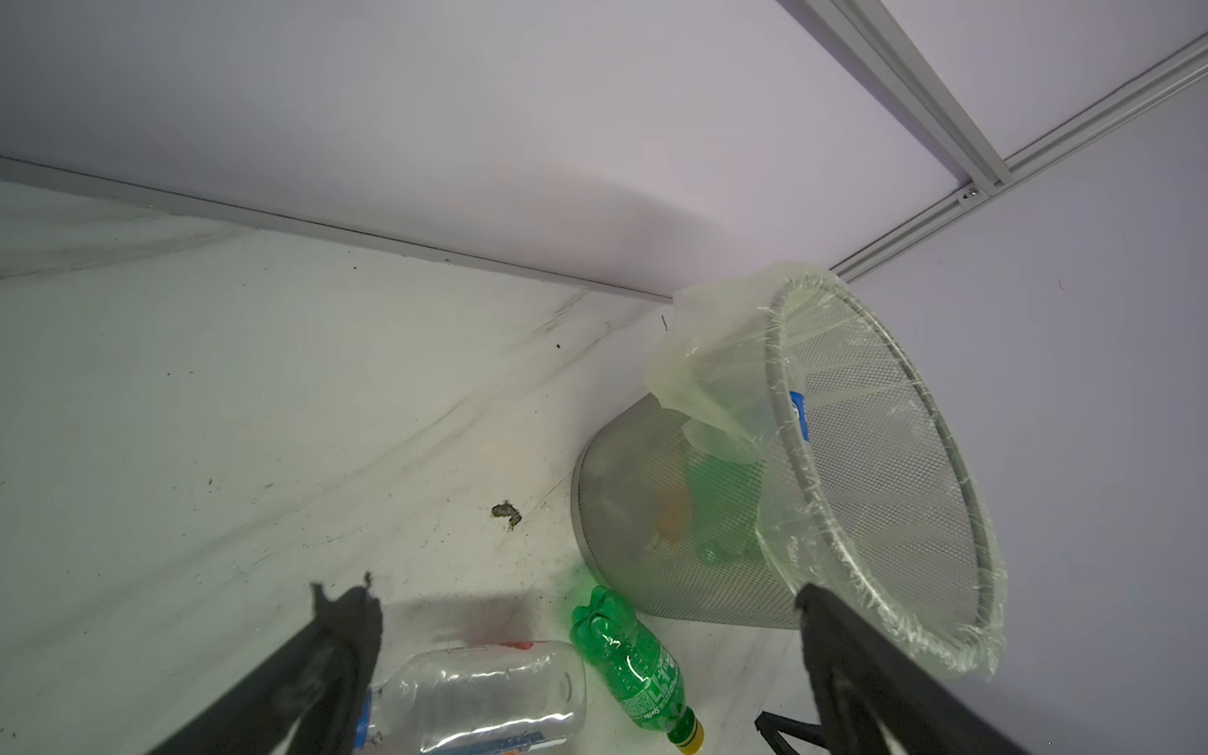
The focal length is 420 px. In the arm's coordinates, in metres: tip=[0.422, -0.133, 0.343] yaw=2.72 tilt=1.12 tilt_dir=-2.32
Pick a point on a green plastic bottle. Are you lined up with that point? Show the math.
Green plastic bottle: at (618, 646)
Going straight down, the gripper lands at: (368, 641)
Offset right in the image ≈ 0.197 m
Offset up in the image ≈ -0.004 m
Image right, in the arm's axes = (cos(yaw), sin(yaw)) = (cos(2.72), sin(2.72)) = (-0.912, 0.409)
Image up, in the arm's axes = (-sin(yaw), cos(yaw)) = (-0.409, -0.912)
Move = offset right × image right + offset up × image up = 0.197 × (-0.912, 0.409) + (-0.004) × (-0.409, -0.912) = (-0.178, 0.084) m
Target = tip + move = (0.422, -0.133) + (-0.178, 0.084) = (0.244, -0.049) m
Length of the move = √((-0.178)² + 0.084²) = 0.197 m
Lined up (within 0.02 m)? 0.197 ≥ 0.02, so no
